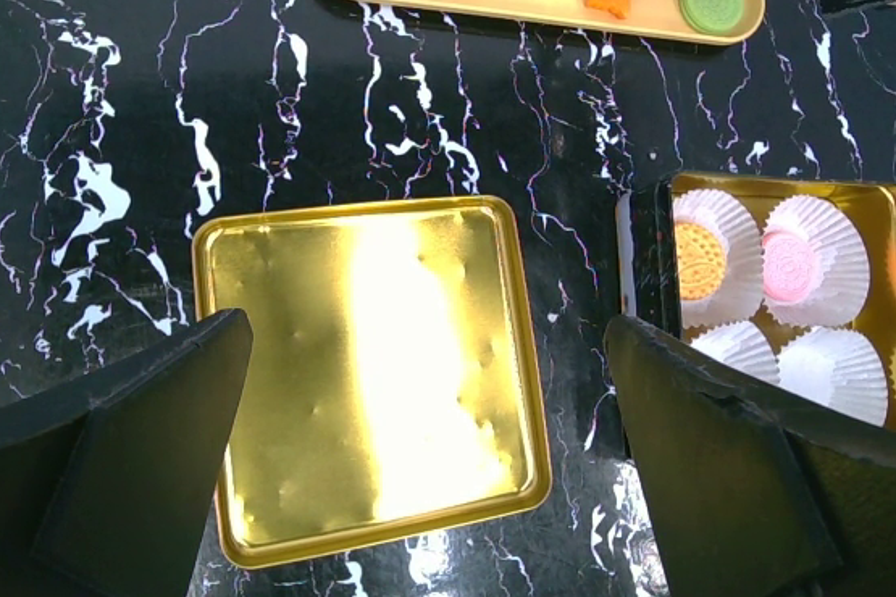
### Which way is the gold tin at pixel (389,423), left or right of the gripper jaws?
Left, as far as I can tell.

### Which way is the orange cookie at pixel (701,254), left or right of the gripper jaws?
Right, as far as I can tell.

### Which way is the paper cup at pixel (830,367), left or right of the gripper jaws?
Right, as far as I can tell.

